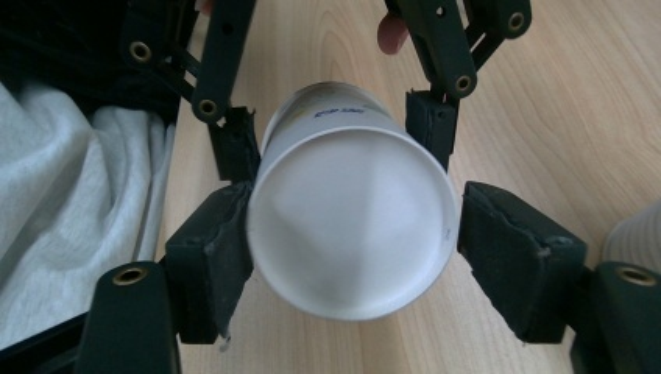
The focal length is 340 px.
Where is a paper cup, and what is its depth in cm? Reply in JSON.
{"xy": [354, 222], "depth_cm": 8.1}
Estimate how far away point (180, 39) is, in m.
0.106
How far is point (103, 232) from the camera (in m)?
0.204
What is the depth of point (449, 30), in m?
0.102
